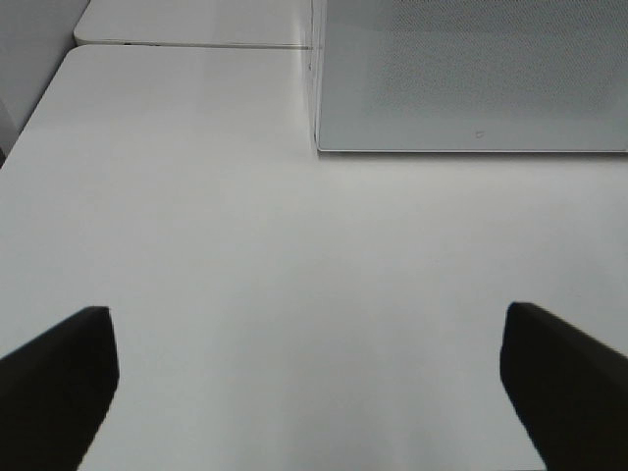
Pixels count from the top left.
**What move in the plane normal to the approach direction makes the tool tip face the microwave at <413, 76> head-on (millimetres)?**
The offset is 99 millimetres right and 32 millimetres up.

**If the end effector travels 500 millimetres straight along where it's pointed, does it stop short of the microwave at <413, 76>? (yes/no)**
No

